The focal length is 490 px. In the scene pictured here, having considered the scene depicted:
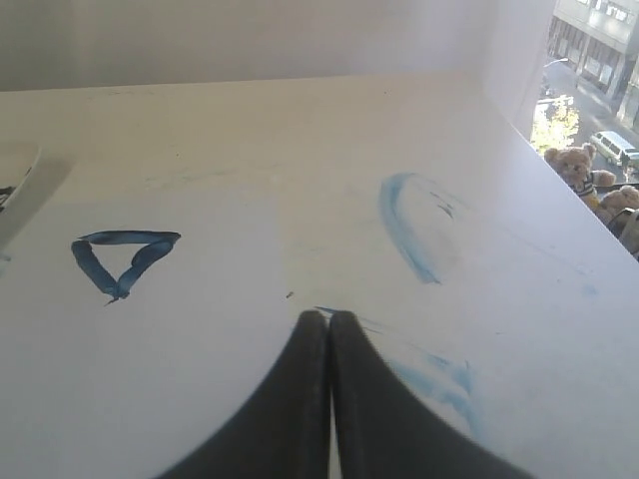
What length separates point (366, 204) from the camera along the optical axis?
0.438 metres

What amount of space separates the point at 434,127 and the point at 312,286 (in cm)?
29.8

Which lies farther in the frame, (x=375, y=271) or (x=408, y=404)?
(x=375, y=271)

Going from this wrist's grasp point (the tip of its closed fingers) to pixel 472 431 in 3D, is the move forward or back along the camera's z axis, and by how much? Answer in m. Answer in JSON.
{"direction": "forward", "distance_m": 0.144}

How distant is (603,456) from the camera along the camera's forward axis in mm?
252

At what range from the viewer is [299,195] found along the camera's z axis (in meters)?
0.450

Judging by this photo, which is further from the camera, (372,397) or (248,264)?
(248,264)

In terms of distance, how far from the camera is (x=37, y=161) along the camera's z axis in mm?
464

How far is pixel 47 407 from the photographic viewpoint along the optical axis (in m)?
0.275

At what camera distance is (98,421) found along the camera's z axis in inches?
10.55

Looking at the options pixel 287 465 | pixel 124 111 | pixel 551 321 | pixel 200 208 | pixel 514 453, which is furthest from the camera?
pixel 124 111

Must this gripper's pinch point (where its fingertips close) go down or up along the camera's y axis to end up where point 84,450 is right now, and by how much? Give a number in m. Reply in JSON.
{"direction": "down", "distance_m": 0.085}

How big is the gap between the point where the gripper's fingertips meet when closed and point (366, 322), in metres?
0.210

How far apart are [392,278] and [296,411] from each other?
0.953 ft

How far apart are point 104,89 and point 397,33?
41.4cm

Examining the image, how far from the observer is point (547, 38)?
743mm

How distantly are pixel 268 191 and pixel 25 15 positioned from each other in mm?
453

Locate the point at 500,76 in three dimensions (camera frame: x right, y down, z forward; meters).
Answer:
(0.284, -0.221, 0.771)

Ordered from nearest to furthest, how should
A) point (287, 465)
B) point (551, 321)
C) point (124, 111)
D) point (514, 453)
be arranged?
point (287, 465), point (514, 453), point (551, 321), point (124, 111)

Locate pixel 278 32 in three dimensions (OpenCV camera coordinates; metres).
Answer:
(-0.056, -0.261, 0.695)

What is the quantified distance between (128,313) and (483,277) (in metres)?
0.251

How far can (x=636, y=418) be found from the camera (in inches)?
10.63

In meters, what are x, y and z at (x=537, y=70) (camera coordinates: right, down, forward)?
(0.343, -0.231, 0.775)

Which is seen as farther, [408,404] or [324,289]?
[324,289]

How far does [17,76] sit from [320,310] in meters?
0.608

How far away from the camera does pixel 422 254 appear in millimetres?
381

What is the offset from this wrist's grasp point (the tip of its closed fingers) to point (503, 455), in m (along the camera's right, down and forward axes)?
(0.093, 0.087, 0.133)
